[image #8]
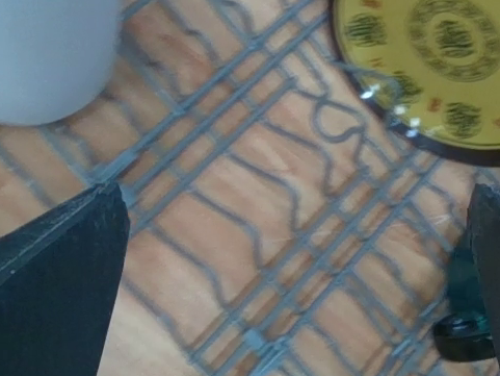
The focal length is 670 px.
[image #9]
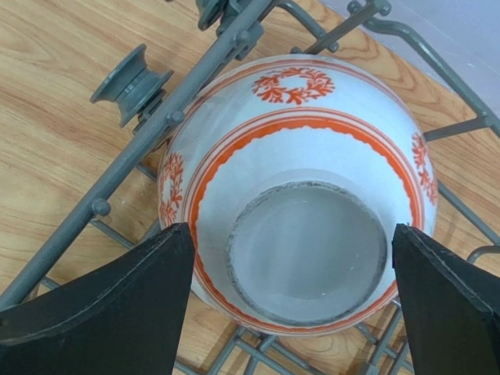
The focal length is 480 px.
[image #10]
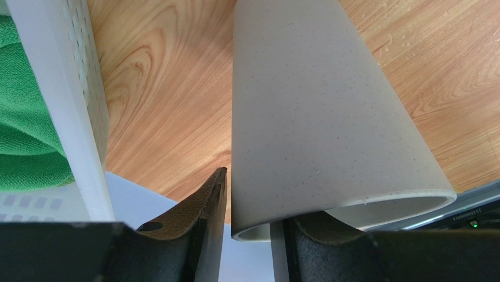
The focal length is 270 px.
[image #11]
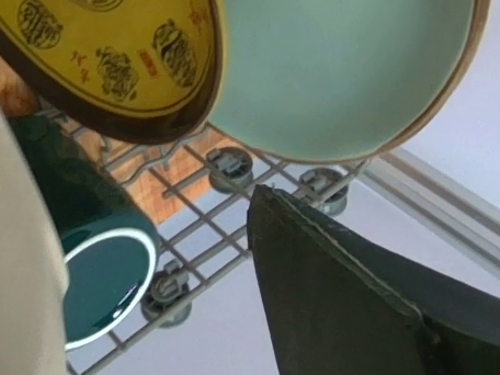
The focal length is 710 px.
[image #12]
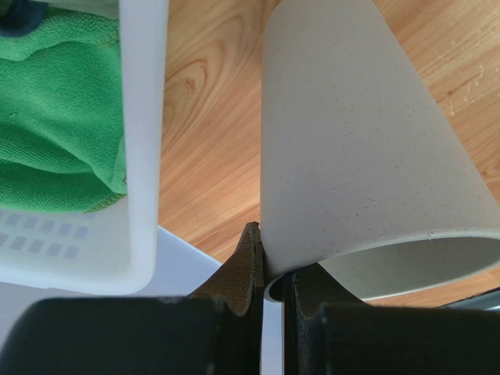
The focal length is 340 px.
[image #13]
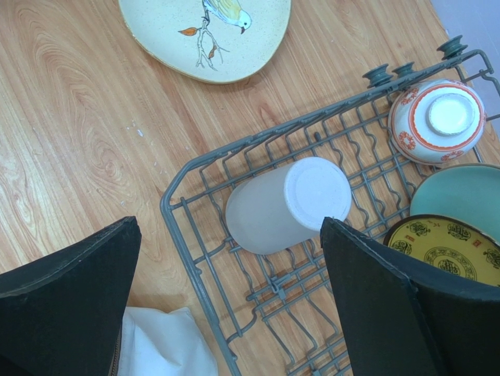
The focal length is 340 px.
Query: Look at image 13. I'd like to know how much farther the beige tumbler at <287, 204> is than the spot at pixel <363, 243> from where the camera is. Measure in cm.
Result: 14.8 cm
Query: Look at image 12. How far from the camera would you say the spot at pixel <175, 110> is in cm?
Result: 24.4 cm
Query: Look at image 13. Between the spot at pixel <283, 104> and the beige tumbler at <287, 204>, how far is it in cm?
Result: 20.5 cm
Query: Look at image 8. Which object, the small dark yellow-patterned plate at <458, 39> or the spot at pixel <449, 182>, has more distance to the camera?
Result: the spot at pixel <449, 182>
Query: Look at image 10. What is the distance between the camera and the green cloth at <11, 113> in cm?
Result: 17.1 cm
